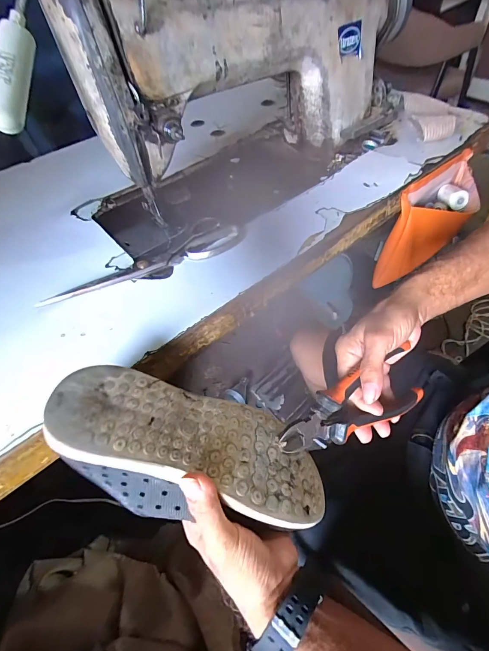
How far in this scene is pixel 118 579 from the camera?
2.390 feet

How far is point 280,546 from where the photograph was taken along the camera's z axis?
0.28 m

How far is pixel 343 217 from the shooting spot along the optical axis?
0.45 meters

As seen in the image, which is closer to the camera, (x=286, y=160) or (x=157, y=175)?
(x=157, y=175)

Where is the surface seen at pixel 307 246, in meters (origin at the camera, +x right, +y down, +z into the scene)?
(0.087, -0.102, 0.417)

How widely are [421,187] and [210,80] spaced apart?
348 mm

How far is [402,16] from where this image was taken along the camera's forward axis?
1.582 ft

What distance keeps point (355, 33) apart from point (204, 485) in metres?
0.58

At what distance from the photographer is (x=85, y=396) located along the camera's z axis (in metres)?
0.27

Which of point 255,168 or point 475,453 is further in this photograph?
point 255,168

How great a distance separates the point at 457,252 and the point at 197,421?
33.8 cm

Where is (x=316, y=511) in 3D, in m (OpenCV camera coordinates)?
(0.069, 0.169, 0.288)

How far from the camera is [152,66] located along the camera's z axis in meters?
0.34

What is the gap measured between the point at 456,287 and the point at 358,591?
37.8 cm

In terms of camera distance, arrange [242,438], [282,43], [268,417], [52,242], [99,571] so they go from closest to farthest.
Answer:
1. [242,438]
2. [268,417]
3. [282,43]
4. [52,242]
5. [99,571]

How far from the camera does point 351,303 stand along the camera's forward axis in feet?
1.87

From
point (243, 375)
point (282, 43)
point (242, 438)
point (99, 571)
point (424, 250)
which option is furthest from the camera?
point (243, 375)

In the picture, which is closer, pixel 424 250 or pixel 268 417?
pixel 268 417

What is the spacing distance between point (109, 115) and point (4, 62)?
8.0cm

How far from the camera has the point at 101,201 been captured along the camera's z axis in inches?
20.99

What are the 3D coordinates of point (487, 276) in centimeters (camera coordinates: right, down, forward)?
(28.6, -5.7, 34.7)

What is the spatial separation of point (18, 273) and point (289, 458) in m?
0.40

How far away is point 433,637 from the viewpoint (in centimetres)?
34.8
